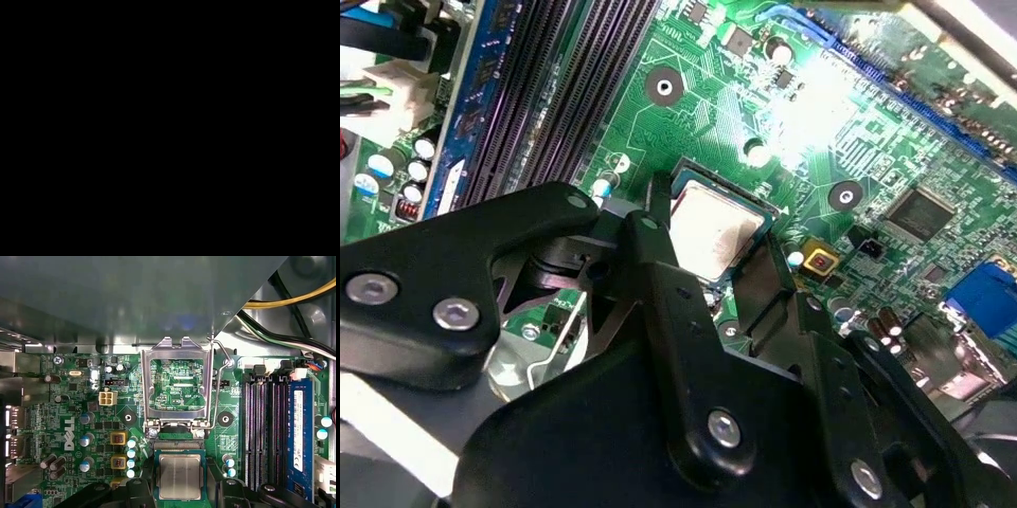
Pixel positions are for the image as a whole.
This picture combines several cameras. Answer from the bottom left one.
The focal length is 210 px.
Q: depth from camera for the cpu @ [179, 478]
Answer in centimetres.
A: 14.9cm
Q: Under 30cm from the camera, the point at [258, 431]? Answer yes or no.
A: yes
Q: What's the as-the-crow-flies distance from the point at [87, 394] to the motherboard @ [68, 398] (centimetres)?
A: 1.5cm
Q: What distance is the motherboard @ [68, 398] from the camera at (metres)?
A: 0.164m
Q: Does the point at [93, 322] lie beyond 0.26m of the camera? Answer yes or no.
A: no
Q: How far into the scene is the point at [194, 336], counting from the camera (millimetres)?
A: 140mm
